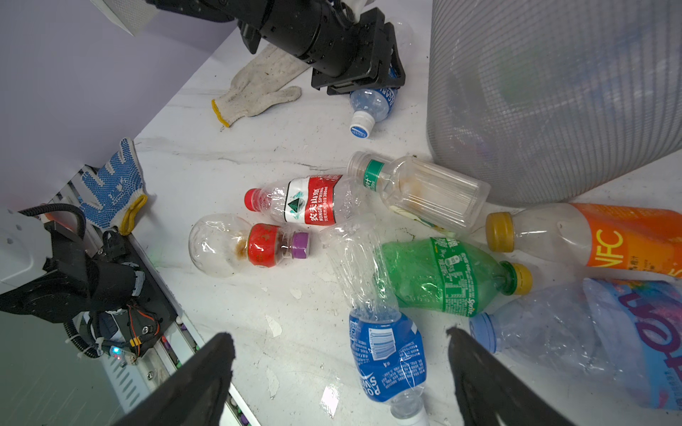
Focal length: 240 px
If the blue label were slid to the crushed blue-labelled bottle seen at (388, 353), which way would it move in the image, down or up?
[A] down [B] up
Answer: [A]
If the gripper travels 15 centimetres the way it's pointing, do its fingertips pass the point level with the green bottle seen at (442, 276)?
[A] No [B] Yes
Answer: [B]
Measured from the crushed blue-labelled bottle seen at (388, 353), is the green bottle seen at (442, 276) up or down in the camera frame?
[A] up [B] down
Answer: [A]
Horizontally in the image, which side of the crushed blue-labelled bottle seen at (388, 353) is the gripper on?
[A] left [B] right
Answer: [A]
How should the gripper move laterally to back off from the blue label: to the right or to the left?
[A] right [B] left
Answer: [B]
